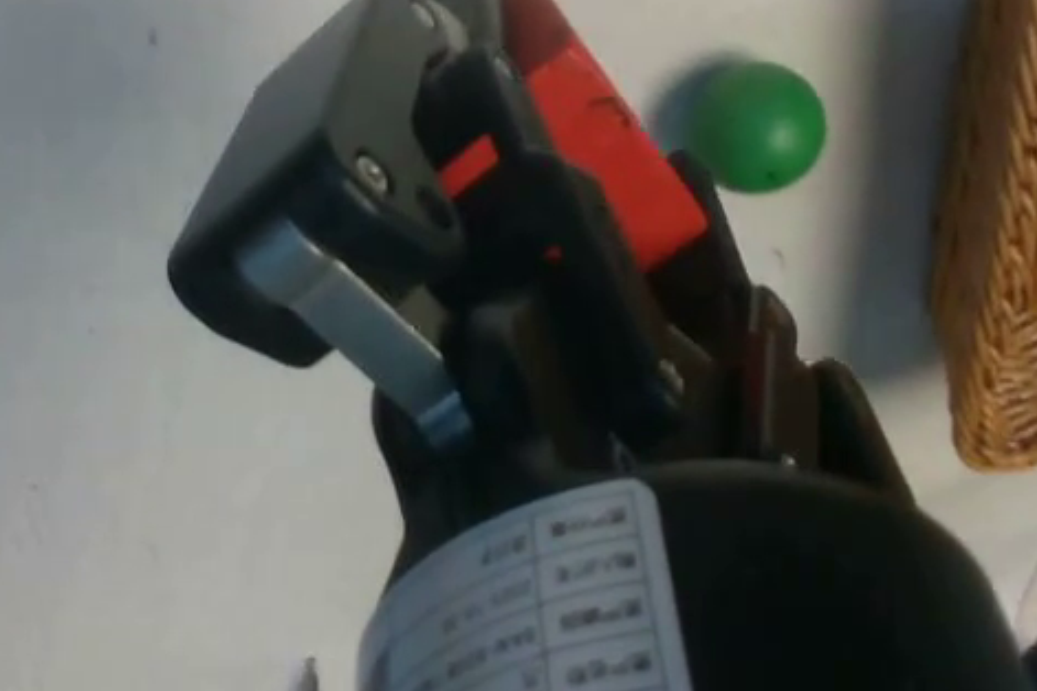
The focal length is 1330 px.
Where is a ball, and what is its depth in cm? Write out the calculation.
Position in the image: (758, 126)
Edges: (697, 102), (821, 155)
Size in pixels = √((821 − 697)² + (155 − 102)²) = 135 px
Physical size ≈ 4.2 cm
Depth = focal length × physical size ÷ size in pixels = 1330 × 4.2 ÷ 135 = 41.4 cm
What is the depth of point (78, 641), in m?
0.53
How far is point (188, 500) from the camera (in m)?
0.50
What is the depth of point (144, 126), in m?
0.40
